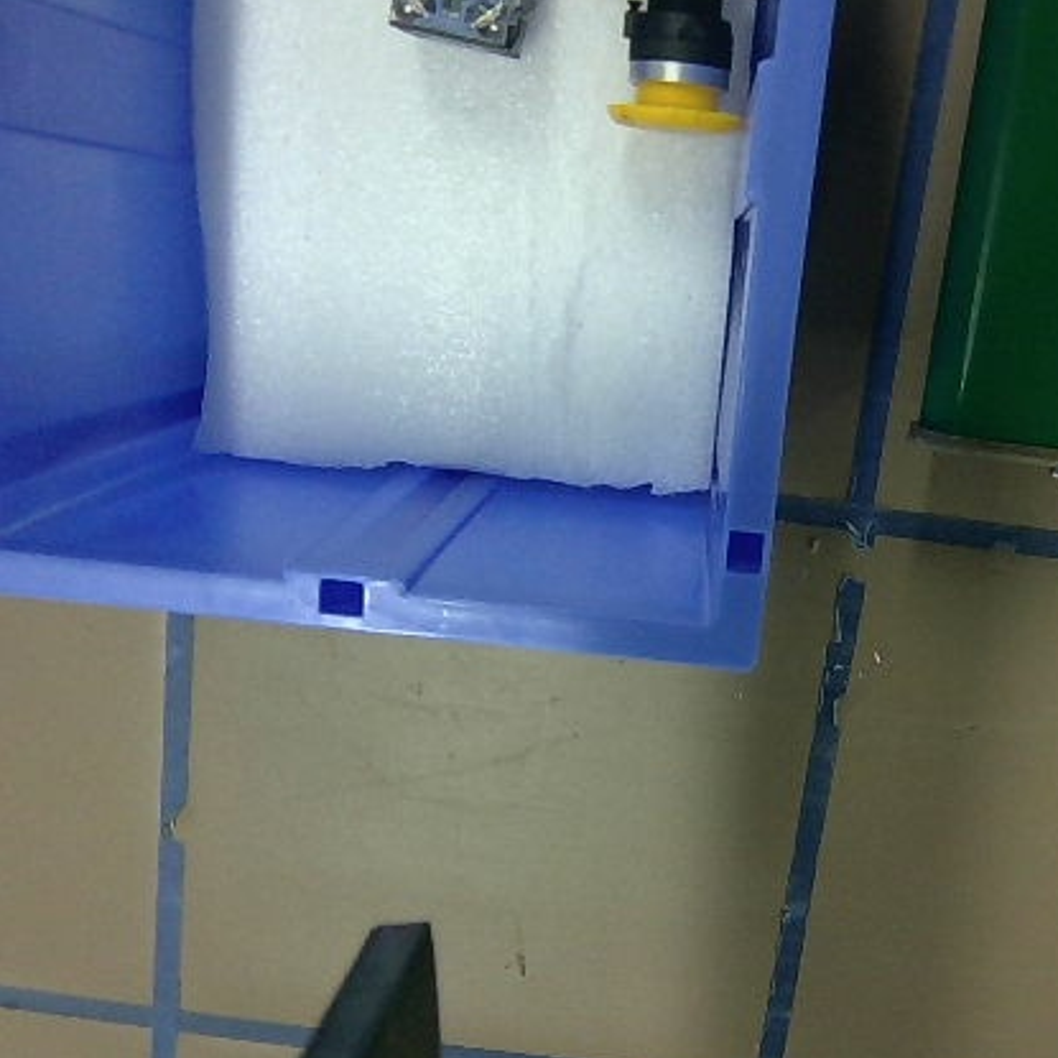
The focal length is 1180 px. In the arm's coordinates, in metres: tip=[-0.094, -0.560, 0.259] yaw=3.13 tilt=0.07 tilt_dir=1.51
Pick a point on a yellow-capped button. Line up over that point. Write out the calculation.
Yellow-capped button: at (679, 31)
Spot straight below the gripper: (752, 663)
Gap right in the picture ≈ -0.016 m
Gap up in the picture ≈ 0.160 m
Picture right, in the arm's axes = (cos(yaw), sin(yaw)) = (cos(3.13), sin(3.13)) = (-1.000, 0.012)
Picture up, in the arm's axes = (-sin(yaw), cos(yaw)) = (-0.012, -1.000)
Move = gap right × picture right + gap up × picture up = -0.016 × (-1.000, 0.012) + 0.160 × (-0.012, -1.000) = (0.014, -0.160) m
New position = tip + move = (-0.094, -0.560) + (0.014, -0.160) = (-0.080, -0.720) m
Distance to move = √(0.014² + (-0.160)²) = 0.161 m
Lined up already (within 0.02 m)? 0.161 ≥ 0.02, so no
